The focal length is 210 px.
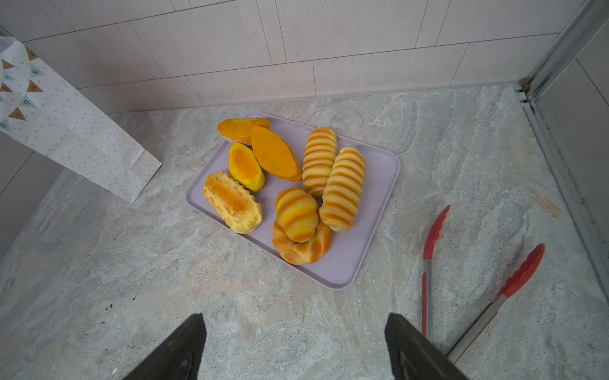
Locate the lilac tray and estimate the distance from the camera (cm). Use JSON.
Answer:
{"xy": [371, 230], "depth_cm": 36.6}

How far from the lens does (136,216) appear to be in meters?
0.475

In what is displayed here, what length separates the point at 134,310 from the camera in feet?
1.253

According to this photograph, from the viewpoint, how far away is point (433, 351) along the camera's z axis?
67mm

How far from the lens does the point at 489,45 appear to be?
1.370 feet

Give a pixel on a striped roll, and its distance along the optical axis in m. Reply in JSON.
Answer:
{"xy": [297, 216], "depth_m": 0.329}

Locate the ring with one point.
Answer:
(289, 254)

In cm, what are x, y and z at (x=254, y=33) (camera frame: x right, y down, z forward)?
(-8.4, -34.5, 45.8)

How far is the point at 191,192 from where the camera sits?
470 mm

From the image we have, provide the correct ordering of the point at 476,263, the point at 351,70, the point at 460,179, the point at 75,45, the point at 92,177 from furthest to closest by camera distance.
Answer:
the point at 75,45 > the point at 351,70 > the point at 92,177 > the point at 460,179 > the point at 476,263

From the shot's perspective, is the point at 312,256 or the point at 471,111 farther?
the point at 471,111

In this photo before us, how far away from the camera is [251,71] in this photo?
529mm

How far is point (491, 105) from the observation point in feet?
1.405

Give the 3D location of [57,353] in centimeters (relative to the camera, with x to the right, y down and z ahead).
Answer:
(-41.7, 24.4, 37.5)

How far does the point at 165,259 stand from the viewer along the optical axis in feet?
1.361

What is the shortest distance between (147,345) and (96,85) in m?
0.691

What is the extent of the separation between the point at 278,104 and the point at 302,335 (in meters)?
0.484

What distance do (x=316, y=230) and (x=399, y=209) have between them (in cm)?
15.1

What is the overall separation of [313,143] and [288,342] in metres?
0.324

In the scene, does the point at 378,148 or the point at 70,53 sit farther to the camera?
the point at 70,53
